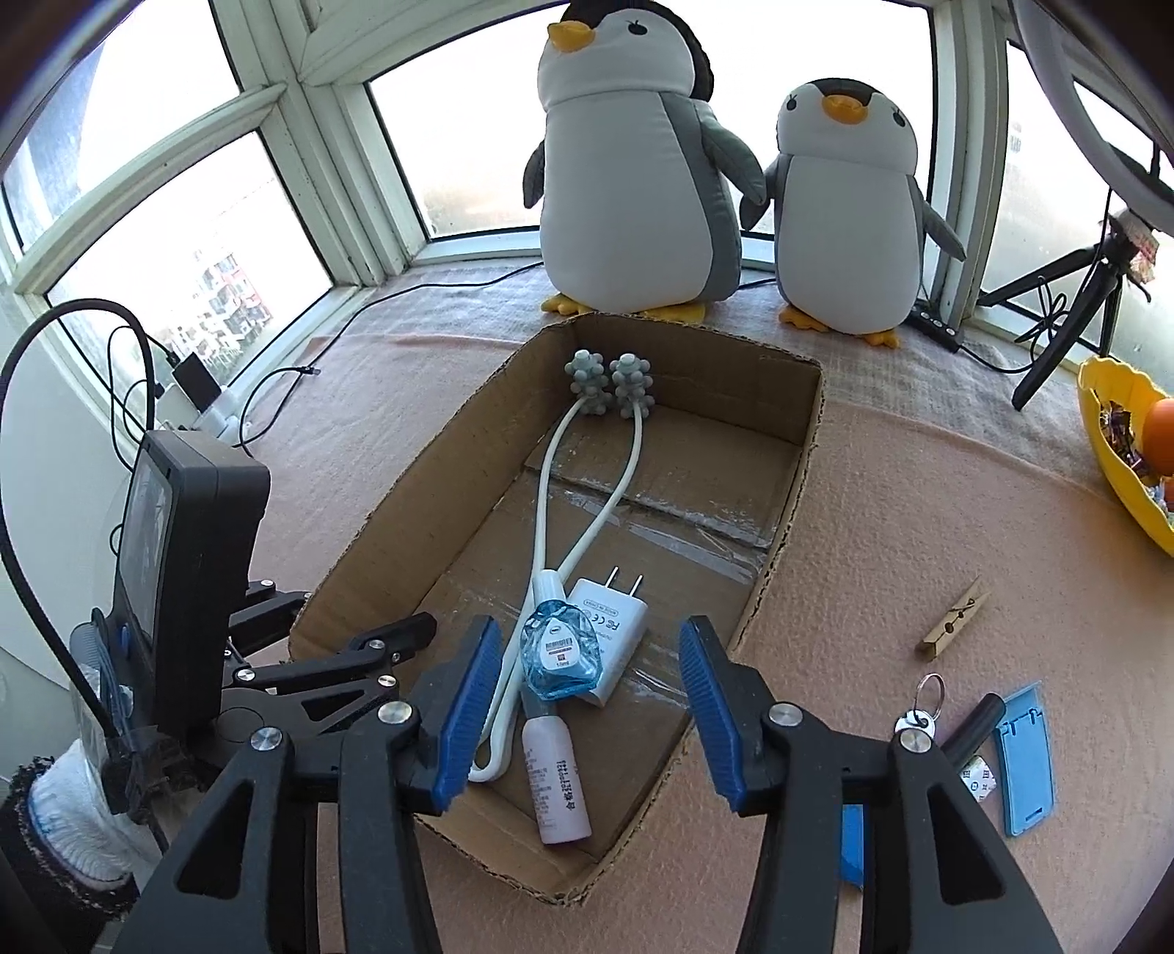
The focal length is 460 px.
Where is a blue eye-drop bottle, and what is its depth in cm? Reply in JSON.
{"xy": [560, 647], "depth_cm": 16.4}
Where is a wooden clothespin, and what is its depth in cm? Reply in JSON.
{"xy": [968, 604], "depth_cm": 16.6}
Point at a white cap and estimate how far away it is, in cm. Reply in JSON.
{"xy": [548, 584], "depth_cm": 18.7}
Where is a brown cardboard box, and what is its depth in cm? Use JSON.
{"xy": [703, 518], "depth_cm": 23.2}
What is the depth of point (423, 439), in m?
0.323
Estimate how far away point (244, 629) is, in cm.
15.5
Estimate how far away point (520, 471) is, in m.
0.278
